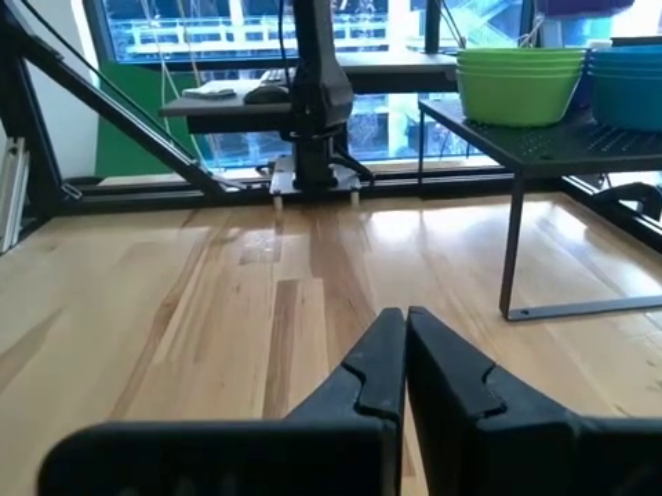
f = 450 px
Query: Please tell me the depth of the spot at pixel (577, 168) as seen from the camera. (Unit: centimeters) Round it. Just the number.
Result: 31
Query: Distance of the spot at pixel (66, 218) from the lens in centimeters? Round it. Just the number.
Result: 64
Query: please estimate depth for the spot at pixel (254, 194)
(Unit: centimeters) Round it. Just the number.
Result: 65
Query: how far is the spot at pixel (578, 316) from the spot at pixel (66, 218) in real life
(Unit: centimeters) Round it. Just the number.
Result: 64
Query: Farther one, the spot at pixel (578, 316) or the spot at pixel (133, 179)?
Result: spot at pixel (133, 179)
